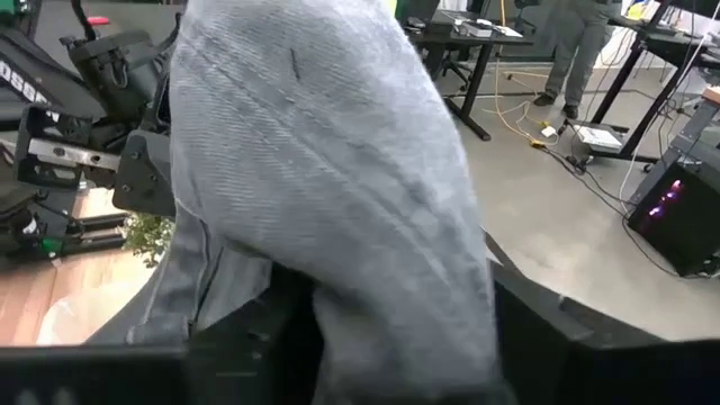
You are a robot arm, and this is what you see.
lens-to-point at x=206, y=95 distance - 76 millimetres
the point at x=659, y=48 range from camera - 2497 millimetres
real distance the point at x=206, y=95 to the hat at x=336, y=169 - 32 millimetres
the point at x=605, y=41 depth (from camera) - 3001 millimetres
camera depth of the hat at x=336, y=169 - 72 millimetres
